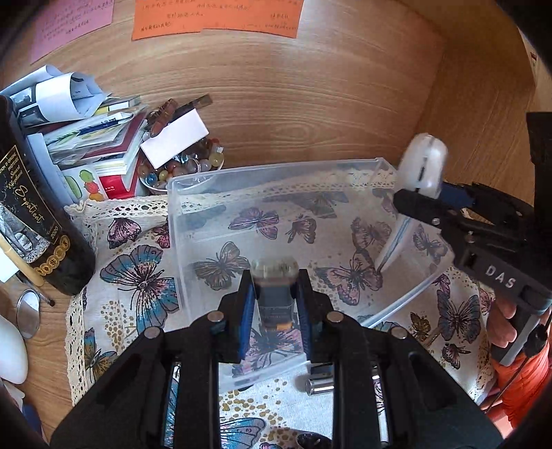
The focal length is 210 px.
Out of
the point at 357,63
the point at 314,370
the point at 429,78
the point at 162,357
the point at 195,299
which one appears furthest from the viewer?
the point at 429,78

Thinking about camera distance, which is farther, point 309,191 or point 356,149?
point 356,149

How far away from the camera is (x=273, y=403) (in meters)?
0.12

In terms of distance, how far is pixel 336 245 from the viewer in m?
0.24

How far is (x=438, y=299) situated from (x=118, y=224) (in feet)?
1.29

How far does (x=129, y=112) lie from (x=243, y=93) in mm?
158

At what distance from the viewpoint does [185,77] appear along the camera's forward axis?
0.20 m

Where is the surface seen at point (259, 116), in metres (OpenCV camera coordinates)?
(-0.025, -0.154, 0.278)

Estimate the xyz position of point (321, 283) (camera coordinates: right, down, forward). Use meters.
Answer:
(0.044, 0.059, 0.201)

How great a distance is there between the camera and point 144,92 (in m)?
0.19

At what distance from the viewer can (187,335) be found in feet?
0.21

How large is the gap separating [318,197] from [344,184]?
0.06m

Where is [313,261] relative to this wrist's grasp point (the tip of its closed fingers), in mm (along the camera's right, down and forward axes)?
(39, 5, 87)

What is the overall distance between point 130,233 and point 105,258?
0.04 m

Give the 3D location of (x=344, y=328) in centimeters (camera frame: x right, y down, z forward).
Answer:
(2.5, 3.9, 7.0)

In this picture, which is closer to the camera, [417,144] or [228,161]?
[417,144]

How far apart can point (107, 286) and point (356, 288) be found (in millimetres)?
250

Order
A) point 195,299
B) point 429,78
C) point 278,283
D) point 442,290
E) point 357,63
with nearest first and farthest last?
point 278,283 → point 195,299 → point 442,290 → point 357,63 → point 429,78

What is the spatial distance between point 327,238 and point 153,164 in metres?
0.21

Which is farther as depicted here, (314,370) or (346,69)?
(346,69)

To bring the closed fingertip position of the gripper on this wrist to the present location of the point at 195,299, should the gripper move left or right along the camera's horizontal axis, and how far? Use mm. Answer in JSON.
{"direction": "left", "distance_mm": 71}

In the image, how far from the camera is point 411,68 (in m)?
0.25

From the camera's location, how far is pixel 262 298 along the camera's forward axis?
4.47 inches

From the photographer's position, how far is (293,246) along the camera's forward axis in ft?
0.74

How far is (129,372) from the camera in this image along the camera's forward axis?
1.78 inches

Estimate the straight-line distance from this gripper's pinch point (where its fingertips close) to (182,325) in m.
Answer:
0.10

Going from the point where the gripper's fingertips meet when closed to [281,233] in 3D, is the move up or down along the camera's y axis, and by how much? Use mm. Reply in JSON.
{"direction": "up", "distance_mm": 23}
